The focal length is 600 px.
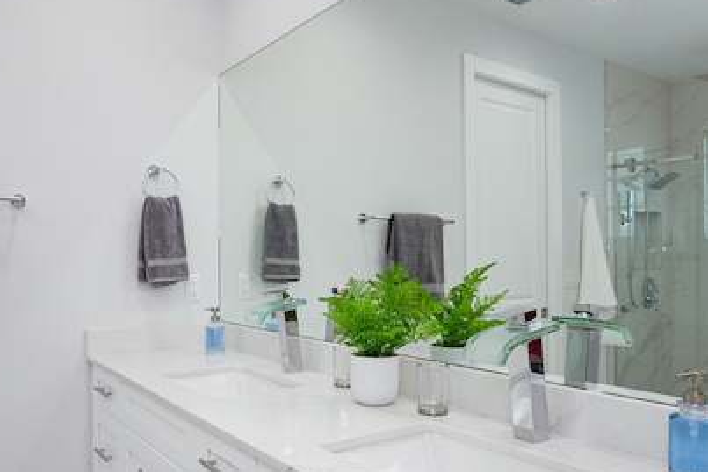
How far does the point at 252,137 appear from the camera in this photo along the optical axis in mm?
2374

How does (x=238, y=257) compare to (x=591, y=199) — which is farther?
(x=238, y=257)

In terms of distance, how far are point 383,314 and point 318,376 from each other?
50 centimetres

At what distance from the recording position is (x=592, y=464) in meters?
1.04

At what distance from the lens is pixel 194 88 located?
2.43 m

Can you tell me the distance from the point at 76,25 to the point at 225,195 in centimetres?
83

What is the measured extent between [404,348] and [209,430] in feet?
1.93

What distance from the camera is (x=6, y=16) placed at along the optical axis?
6.60 ft

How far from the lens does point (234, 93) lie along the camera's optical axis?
2.44m

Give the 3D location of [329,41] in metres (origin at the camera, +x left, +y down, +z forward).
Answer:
(0.09, -0.64, 2.02)

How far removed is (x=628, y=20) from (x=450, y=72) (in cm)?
48

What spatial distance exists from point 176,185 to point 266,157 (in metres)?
0.39

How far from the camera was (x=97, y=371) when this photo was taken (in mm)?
2041

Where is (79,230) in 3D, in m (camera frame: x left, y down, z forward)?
(1.00, -0.02, 2.12)

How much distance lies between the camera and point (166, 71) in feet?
7.74

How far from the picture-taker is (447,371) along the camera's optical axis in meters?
1.34

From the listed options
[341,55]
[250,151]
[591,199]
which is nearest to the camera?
[591,199]

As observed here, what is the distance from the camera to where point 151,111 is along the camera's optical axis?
91.2 inches

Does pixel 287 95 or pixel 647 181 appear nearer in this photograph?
pixel 647 181

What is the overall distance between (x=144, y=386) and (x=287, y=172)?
0.98m

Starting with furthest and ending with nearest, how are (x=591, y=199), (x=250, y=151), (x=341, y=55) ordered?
(x=250, y=151)
(x=341, y=55)
(x=591, y=199)

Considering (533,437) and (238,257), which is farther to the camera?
(238,257)

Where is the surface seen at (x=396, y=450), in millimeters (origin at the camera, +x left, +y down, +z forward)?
(-82, 428, 1186)
